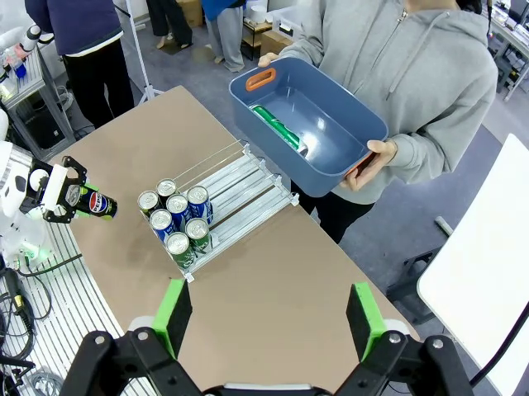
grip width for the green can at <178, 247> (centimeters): 4.8
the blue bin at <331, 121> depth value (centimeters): 67.8
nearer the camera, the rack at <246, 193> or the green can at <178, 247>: green can
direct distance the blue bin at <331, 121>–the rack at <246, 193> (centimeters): 32.0
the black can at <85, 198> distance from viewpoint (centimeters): 54.2
